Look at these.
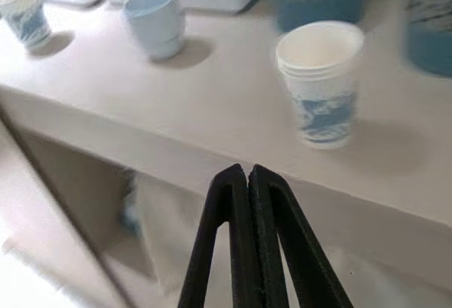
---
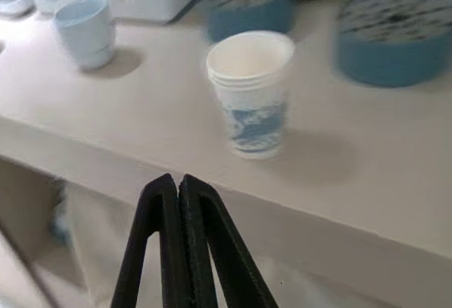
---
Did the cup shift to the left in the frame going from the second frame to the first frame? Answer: no
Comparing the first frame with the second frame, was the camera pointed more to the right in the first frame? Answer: no
